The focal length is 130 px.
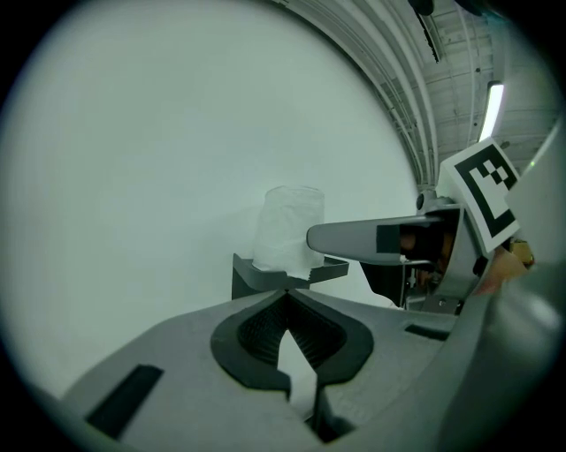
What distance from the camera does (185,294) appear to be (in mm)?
155

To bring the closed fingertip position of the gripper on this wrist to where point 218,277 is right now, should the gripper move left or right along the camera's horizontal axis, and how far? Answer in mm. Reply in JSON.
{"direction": "left", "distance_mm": 107}

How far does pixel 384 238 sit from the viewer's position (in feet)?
0.263

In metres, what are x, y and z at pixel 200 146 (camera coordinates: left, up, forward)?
(0.129, 0.121, 0.169)

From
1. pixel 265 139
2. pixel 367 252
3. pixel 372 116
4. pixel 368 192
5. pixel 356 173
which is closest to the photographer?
pixel 367 252

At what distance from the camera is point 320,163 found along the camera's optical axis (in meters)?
0.316

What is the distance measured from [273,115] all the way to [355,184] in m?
0.329

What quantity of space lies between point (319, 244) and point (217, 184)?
0.172 metres

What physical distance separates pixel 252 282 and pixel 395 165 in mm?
1333

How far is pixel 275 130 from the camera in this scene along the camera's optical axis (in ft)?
0.799

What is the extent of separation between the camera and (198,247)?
0.170 m

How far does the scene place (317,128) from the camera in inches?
12.48

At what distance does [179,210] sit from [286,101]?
346mm

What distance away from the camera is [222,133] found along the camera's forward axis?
18.7cm

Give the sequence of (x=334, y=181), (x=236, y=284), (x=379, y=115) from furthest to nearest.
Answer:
1. (x=379, y=115)
2. (x=334, y=181)
3. (x=236, y=284)

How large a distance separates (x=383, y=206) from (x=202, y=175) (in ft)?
2.438

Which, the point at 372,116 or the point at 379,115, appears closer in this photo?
the point at 372,116

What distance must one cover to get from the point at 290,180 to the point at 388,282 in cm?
23.4

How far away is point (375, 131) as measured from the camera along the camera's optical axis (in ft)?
2.077

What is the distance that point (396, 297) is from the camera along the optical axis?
112mm

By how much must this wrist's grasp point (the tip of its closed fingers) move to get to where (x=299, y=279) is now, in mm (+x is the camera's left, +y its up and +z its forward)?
(-9, -7, 31)

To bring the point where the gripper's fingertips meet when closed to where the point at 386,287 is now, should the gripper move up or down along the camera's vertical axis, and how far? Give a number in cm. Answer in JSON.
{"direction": "down", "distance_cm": 2.0}

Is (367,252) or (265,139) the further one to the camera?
(265,139)

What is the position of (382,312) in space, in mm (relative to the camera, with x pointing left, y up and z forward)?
(-60, -54, 62)

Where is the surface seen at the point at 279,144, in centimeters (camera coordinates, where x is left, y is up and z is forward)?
(0.9, 16.6, 24.9)

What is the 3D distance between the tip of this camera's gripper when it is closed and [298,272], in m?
0.030

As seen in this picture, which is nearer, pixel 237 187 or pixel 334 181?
pixel 237 187
